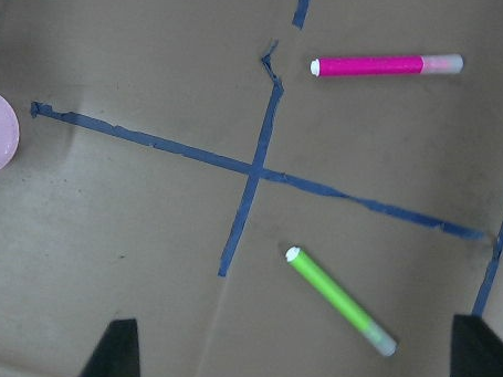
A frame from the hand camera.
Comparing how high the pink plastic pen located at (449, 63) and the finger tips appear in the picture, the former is higher.
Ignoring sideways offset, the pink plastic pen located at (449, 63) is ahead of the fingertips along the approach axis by 30.7 cm.
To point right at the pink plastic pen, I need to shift 16.1 cm right and 10.2 cm up.
